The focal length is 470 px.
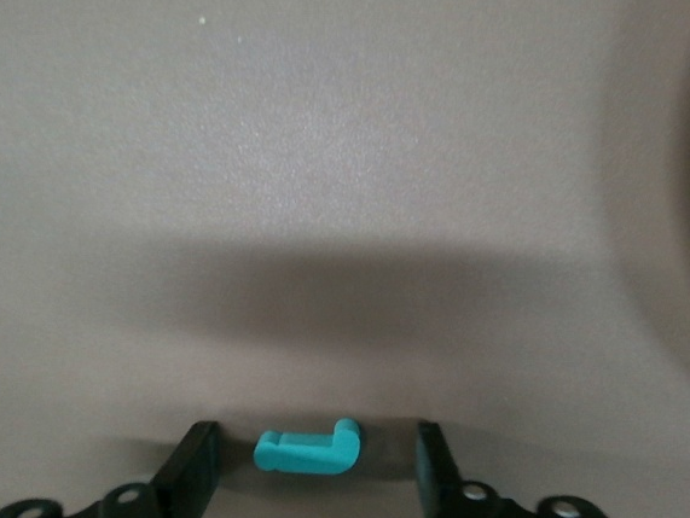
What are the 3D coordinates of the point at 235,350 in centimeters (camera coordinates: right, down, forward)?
(-3.5, 2.9, 14.9)

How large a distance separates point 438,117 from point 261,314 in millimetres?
82

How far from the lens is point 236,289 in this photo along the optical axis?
0.15 metres

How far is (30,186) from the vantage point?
0.14 meters

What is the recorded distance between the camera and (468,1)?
140 millimetres

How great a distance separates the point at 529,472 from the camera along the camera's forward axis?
0.15 m

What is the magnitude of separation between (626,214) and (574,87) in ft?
0.14

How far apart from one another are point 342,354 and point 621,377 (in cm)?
9.2

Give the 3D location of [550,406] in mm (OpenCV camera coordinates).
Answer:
(68, 49, 153)

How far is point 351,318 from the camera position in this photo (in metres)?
0.15

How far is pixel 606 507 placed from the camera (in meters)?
0.16

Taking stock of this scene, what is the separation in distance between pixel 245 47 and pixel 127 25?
0.117ft

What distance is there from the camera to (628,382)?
0.15m

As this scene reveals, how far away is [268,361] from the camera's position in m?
0.15

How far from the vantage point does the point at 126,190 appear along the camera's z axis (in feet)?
0.47

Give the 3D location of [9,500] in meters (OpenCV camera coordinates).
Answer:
(-0.110, 0.079, 0.152)

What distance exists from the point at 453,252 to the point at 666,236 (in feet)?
0.23

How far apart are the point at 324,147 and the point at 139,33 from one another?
0.06m
